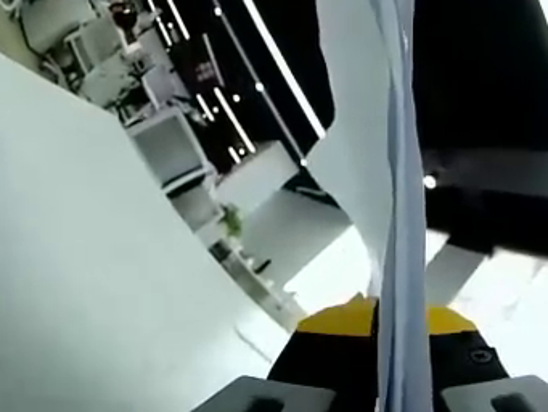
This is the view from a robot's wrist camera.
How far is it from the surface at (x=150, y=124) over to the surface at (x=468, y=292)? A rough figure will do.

approx 3.1 meters

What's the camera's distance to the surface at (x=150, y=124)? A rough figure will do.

Close to 1.9 meters.

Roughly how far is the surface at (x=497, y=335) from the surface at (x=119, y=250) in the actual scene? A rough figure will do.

Close to 3.1 meters.

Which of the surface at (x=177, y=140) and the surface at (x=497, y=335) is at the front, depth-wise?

The surface at (x=177, y=140) is nearer the lens.

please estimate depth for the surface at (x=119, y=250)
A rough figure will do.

Estimated at 0.3 meters.

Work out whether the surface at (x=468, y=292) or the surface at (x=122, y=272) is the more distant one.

Probably the surface at (x=468, y=292).

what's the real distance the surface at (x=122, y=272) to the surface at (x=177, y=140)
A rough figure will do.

About 1.9 meters apart.

